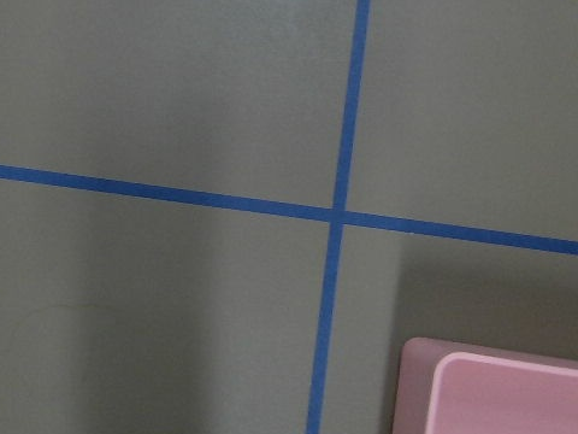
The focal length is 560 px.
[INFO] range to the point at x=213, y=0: 42 cm.
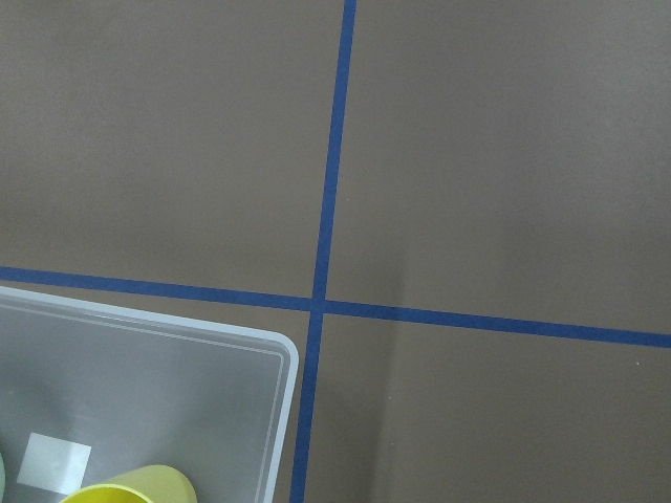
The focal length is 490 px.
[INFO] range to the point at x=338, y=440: 35 cm.
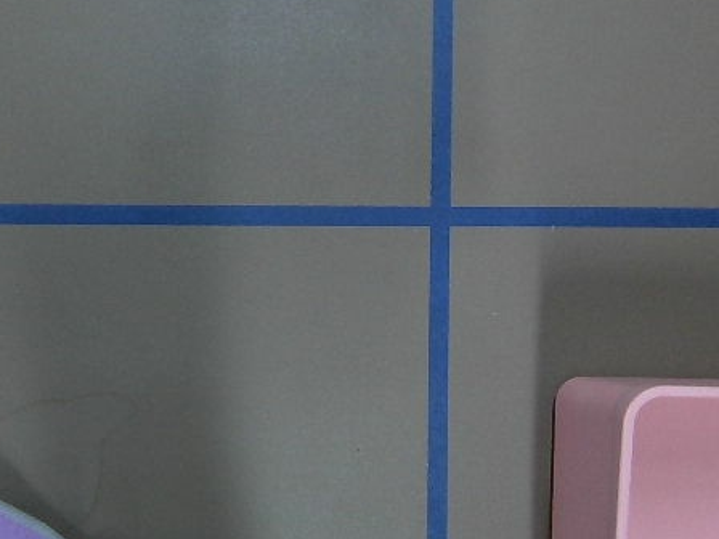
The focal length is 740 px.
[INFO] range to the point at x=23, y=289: 36 cm.
